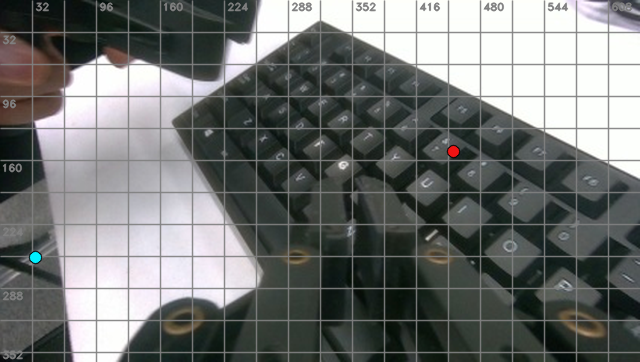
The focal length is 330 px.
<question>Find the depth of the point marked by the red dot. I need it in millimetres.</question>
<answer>about 140 mm</answer>
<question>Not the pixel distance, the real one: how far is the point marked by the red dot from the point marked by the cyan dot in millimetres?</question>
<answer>about 1373 mm</answer>
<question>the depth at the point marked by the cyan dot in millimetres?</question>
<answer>about 1062 mm</answer>
